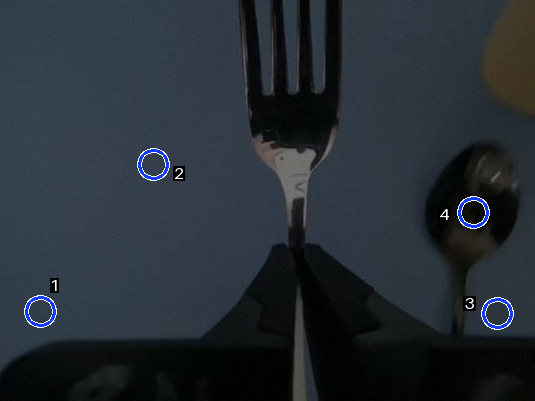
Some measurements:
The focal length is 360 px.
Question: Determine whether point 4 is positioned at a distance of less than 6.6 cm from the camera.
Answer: no

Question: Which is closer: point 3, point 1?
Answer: point 3

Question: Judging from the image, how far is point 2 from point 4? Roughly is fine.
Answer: 16 cm

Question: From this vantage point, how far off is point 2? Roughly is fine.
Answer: 19 cm

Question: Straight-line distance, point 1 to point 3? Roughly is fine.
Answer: 23 cm

